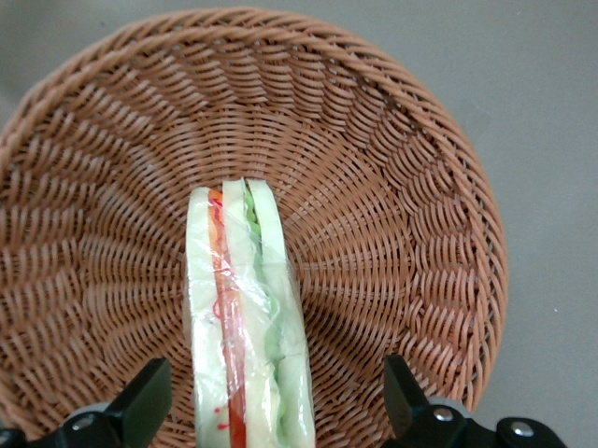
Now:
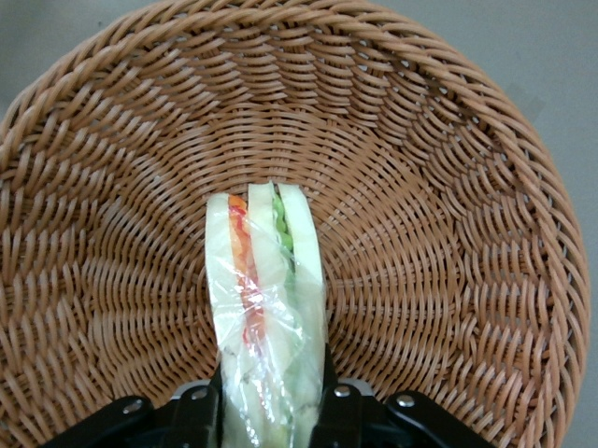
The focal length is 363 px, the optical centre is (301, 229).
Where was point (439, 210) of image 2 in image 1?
[396, 206]
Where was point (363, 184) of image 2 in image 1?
[330, 180]
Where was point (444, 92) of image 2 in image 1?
[398, 107]
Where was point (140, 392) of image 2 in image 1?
[128, 355]
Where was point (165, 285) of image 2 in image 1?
[154, 261]
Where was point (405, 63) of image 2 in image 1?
[367, 80]
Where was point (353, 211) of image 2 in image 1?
[320, 203]
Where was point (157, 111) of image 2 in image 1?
[152, 108]
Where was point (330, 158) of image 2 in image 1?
[302, 156]
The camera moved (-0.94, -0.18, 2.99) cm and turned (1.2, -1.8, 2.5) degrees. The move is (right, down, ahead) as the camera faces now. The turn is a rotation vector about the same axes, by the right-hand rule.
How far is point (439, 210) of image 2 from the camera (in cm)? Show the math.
Match in image 1: (396, 206)
Lens distortion: small
With the camera's turn undone = (396, 206) rotated by (-1.2, 1.8, -2.5) degrees = (407, 209)
Shift in x = 407 - 439 = -32 px
Pixels from centre = 407 - 301 = 106 px
Depth = (focal length * move right - pixels from centre * move ahead) / shift = (363 * (-0.94) - 106 * 2.99) / (-32) = (-341.22 - 316.94) / (-32) = -658.16 / (-32) = 20.6 cm
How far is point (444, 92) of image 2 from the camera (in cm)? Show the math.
Match in image 1: (398, 107)
Lens distortion: small
With the camera's turn undone = (398, 107) rotated by (-1.2, 1.8, -2.5) degrees = (404, 110)
Shift in x = 404 - 444 = -40 px
Pixels from centre = 404 - 301 = 103 px
Depth = (focal length * move right - pixels from centre * move ahead) / shift = (363 * (-0.94) - 103 * 2.99) / (-40) = (-341.22 - 307.97) / (-40) = -649.19 / (-40) = 16.2 cm
